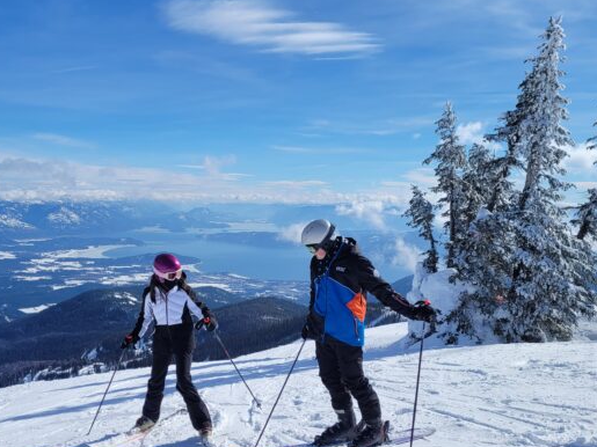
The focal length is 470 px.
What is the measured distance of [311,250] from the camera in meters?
5.13

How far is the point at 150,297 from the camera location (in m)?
5.92

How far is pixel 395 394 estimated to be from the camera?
836 centimetres

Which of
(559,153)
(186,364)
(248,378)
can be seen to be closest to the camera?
(186,364)

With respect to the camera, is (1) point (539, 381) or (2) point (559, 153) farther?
(2) point (559, 153)

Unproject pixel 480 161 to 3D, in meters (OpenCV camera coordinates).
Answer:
(9.19, -3.11, 25.53)

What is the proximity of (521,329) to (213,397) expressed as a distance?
14455mm

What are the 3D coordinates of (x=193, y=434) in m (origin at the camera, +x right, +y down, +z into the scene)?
(-1.47, 2.94, 6.22)

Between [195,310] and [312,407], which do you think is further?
[312,407]

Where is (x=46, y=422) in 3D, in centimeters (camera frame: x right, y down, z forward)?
(-437, 346, 748)

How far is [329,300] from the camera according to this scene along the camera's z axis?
5137 mm

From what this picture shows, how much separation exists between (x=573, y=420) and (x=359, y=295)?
3.60m

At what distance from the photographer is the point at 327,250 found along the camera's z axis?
5.16 meters

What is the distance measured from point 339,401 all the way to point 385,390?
3.48 m

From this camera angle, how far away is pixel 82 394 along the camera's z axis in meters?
10.3

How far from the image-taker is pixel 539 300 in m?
18.8

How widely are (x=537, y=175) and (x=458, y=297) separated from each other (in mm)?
5649

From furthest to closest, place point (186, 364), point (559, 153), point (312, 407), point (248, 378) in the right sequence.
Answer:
point (559, 153), point (248, 378), point (312, 407), point (186, 364)

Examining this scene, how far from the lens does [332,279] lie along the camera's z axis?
16.9ft

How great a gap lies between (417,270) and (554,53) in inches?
466

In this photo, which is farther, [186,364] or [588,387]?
[588,387]

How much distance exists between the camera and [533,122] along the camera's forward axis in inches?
768

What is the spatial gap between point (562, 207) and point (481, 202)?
4577mm
